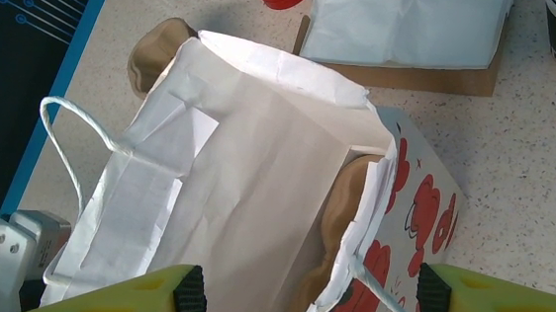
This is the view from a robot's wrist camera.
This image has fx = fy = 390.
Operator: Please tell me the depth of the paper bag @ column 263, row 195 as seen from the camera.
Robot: From the lens, the paper bag @ column 263, row 195 is about 295 millimeters away.
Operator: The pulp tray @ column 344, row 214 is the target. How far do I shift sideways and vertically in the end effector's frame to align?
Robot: Aligning the claw with the pulp tray @ column 344, row 214 in the tool frame takes 36 millimeters to the right and 155 millimeters down.
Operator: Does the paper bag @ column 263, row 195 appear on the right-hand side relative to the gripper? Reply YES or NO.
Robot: NO
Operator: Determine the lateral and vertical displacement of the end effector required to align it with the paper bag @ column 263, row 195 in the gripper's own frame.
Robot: To line the gripper up with the paper bag @ column 263, row 195 in its own frame, it should move 33 millimeters to the left and 97 millimeters down.
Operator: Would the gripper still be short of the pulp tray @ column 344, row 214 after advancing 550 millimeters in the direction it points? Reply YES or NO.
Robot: NO
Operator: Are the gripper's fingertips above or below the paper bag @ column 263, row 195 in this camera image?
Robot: The gripper's fingertips appear below the paper bag @ column 263, row 195 in the camera image.
